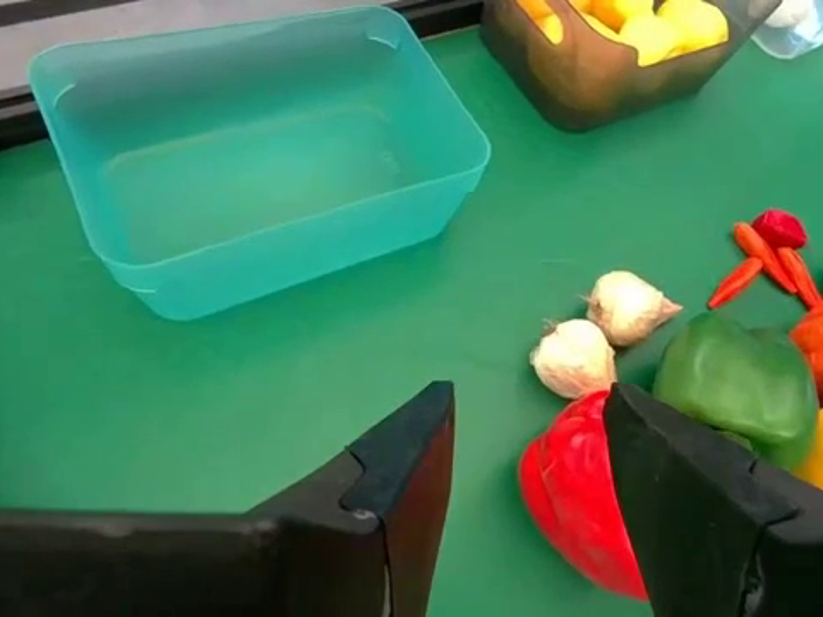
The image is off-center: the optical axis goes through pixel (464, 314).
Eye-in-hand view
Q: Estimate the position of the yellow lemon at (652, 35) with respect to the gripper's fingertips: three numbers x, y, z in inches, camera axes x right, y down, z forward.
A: (4.9, -8.6, 11.2)
